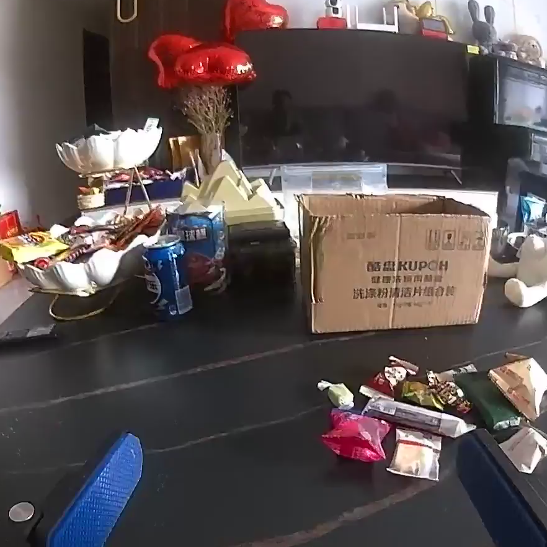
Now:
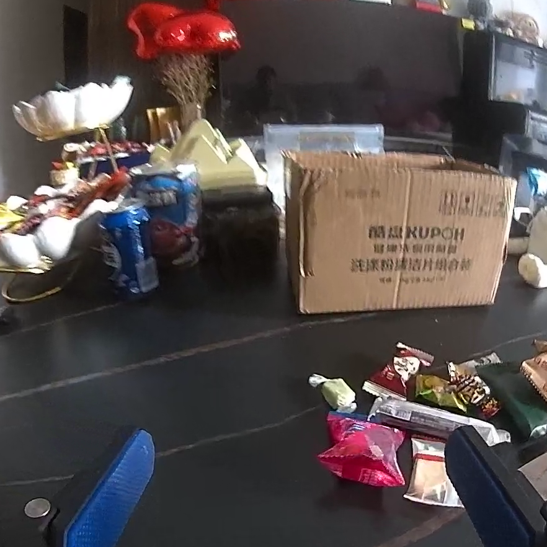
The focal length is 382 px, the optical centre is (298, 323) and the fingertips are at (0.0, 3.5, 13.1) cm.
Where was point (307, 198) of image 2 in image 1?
[316, 241]
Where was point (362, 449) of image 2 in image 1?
[354, 432]
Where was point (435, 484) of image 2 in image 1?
[411, 462]
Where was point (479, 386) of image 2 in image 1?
[452, 389]
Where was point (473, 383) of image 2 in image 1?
[448, 387]
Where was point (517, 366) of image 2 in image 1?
[487, 374]
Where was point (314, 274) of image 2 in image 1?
[323, 301]
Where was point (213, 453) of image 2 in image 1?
[238, 439]
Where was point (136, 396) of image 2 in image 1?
[175, 398]
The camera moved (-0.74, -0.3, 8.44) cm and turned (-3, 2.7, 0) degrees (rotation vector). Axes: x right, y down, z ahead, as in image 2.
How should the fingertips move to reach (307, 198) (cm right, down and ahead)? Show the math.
Same point in image 1: (316, 241)
Lens distortion: too large to triangulate
Depth ≈ 32.1 cm
Right of the camera ≈ 0.8 cm
Down from the camera ≈ -10.9 cm
Offset = (right, down, depth) - fingertips = (0.8, -10.9, 32.1) - (0.0, 3.5, 13.1) = (0.8, -14.4, 19.0) cm
Between the fingers? no
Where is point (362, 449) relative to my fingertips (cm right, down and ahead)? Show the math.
Same point in image 1: (354, 432)
Lens distortion: small
Without the rotation = (354, 432) rotated by (3, -2.7, 0) degrees = (335, 410)
Parallax in y = 410 - 449 = -39 px
Pixels from centre = 410 - 323 = 87 px
Depth = (focal length × move down - pixels from centre × move ahead) / parallax = (382 × (-0.3) - 87 × 8.44) / (-39) = (-114.6 - 734.28) / (-39) = -848.88 / (-39) = 21.8 cm
Right of the camera ≈ 3.8 cm
Down from the camera ≈ 7.5 cm
Offset = (right, down, depth) - fingertips = (3.8, 7.5, 21.8) - (0.0, 3.5, 13.1) = (3.8, 4.0, 8.7) cm
Between the fingers? no
